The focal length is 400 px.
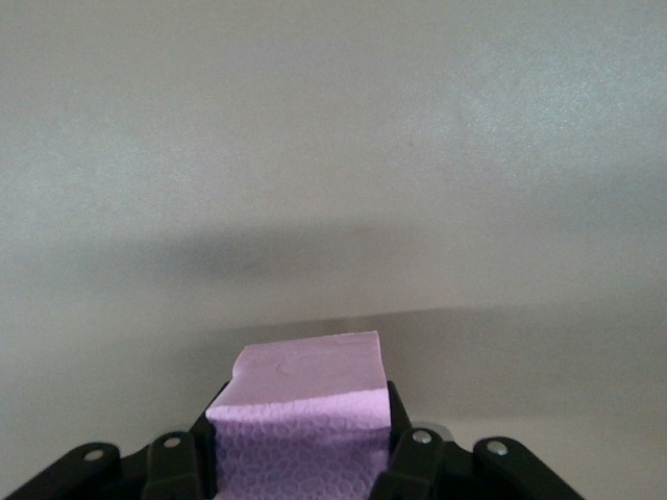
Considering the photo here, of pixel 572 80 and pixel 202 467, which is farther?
pixel 572 80

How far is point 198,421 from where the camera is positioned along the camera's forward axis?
0.13 metres

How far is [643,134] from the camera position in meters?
0.19

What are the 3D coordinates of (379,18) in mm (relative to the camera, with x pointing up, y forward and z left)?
(117, 201, -22)

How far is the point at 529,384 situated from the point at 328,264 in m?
0.13

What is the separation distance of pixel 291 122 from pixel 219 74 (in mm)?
47

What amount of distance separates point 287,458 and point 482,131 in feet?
0.57

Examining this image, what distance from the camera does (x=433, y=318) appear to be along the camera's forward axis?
8.72 inches

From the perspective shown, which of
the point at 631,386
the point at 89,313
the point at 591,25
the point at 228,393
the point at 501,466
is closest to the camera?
the point at 501,466

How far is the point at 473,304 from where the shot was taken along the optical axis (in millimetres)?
217

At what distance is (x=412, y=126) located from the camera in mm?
207

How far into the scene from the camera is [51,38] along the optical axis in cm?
22.5

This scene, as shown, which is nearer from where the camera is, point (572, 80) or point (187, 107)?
point (572, 80)

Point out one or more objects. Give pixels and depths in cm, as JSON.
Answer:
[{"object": "pink block", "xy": [302, 401], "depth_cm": 11.6}]

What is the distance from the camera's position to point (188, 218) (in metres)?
0.23

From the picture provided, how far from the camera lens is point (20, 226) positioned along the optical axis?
247 mm

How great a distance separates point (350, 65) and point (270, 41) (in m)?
0.04

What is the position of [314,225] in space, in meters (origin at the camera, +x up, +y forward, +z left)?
(0.014, 0.222, 0.012)
